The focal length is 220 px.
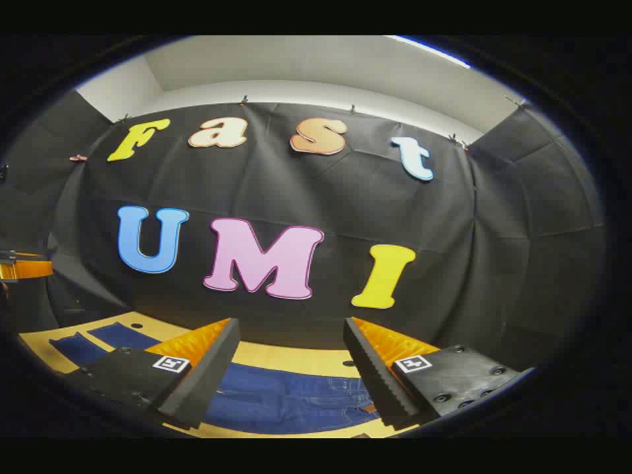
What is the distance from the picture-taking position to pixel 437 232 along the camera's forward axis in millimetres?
675

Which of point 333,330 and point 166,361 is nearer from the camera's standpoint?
point 166,361

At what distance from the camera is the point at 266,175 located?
0.605 metres

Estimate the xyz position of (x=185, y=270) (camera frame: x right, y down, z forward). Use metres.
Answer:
(-0.422, 0.126, 0.584)

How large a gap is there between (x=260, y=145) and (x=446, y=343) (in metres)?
1.124

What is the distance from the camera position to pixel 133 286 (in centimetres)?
54.8

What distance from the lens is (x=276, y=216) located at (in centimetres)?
61.4

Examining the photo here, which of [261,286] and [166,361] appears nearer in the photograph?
[166,361]

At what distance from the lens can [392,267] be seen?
0.660 m

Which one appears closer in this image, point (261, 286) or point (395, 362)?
point (395, 362)

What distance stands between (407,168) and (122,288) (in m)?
1.200

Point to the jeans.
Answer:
(290, 398)

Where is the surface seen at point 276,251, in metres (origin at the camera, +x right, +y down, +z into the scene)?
(-0.118, 0.048, 0.613)

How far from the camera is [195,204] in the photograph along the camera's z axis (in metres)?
0.585

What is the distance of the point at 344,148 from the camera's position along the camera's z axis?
0.646 metres

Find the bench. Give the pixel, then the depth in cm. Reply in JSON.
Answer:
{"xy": [290, 359], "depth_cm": 60.0}

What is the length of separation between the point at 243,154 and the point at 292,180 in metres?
0.193

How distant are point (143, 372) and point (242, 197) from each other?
24.26 inches

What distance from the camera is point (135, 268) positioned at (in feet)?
1.792
